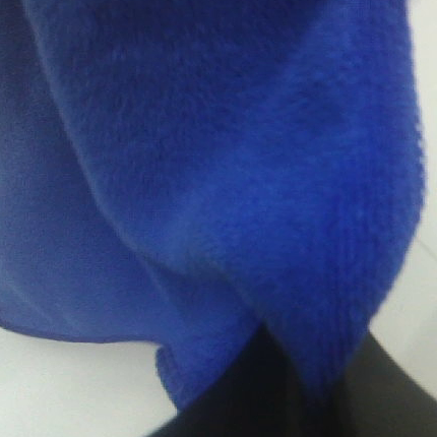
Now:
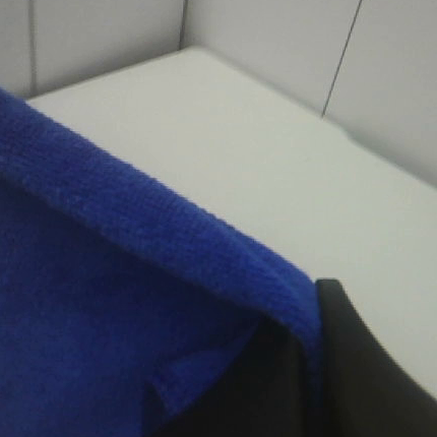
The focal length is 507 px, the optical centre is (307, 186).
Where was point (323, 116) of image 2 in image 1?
out of view
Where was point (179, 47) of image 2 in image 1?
out of view
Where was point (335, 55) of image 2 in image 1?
out of view
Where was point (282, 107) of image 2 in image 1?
out of view
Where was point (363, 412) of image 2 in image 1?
on the gripper
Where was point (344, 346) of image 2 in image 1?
on the gripper
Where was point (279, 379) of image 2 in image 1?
on the gripper
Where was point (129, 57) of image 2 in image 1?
out of view
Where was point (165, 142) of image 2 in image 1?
out of view
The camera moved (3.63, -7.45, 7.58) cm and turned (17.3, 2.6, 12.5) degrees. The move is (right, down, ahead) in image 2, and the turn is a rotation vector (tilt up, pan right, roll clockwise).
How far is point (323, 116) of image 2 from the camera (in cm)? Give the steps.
In image 1: out of view, so can't triangulate
Estimated depth: about 82.2 cm
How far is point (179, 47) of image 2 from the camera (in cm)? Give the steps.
In image 1: out of view, so can't triangulate
Estimated depth: about 89.5 cm
